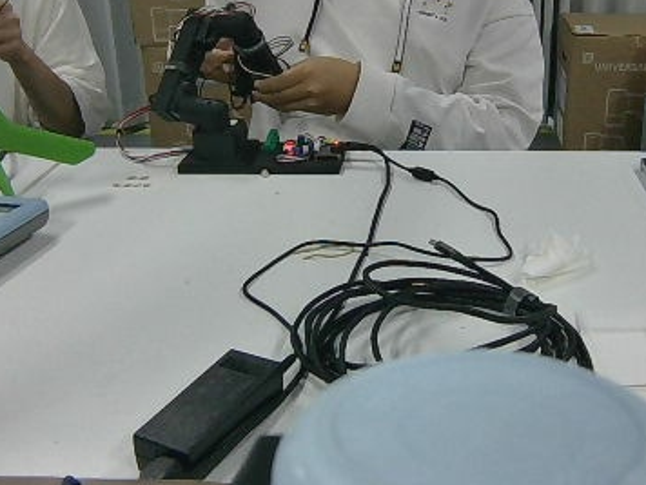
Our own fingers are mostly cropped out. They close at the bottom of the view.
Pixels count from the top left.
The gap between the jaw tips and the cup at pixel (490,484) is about 2.1 inches.
